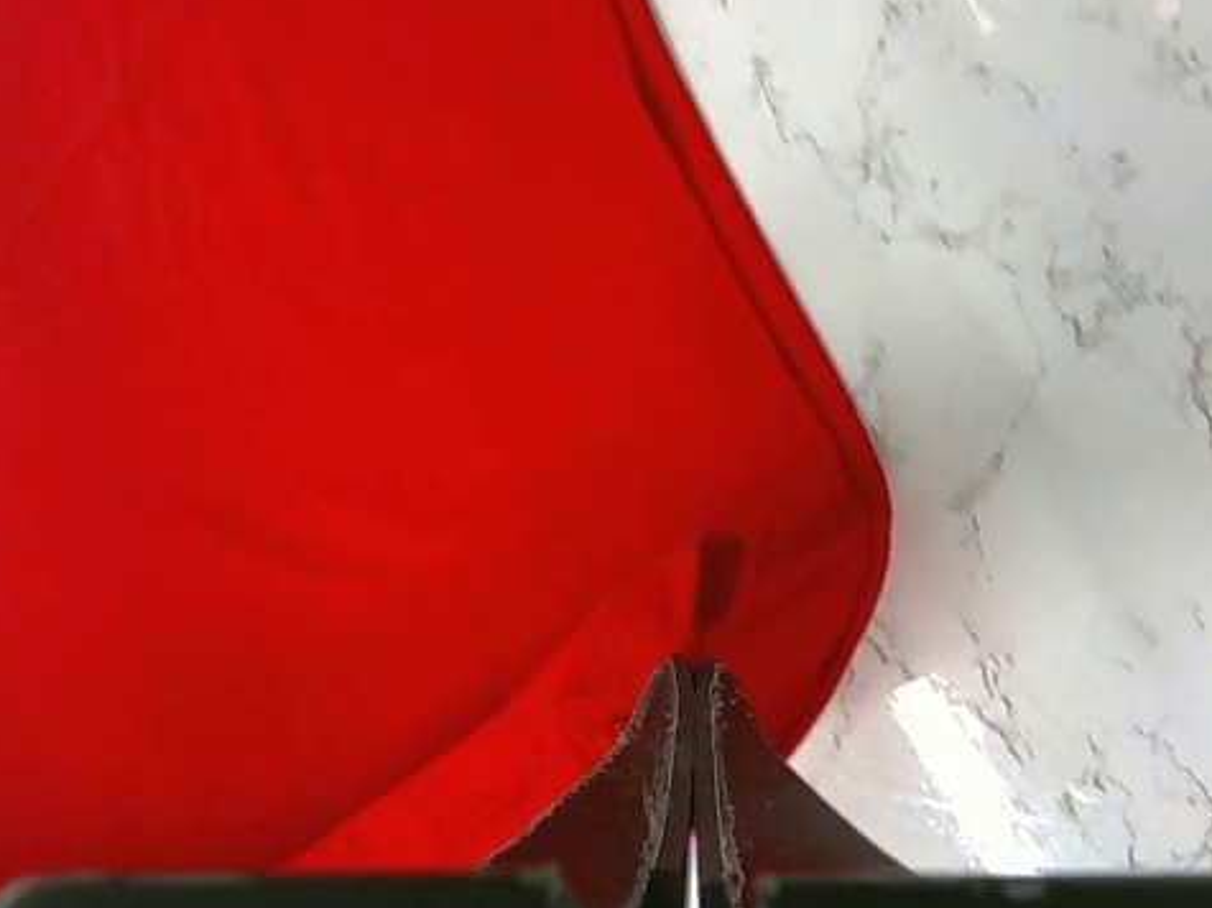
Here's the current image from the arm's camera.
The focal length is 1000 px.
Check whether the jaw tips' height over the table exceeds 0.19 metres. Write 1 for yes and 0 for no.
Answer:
0
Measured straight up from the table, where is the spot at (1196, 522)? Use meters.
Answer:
around 0.000 metres
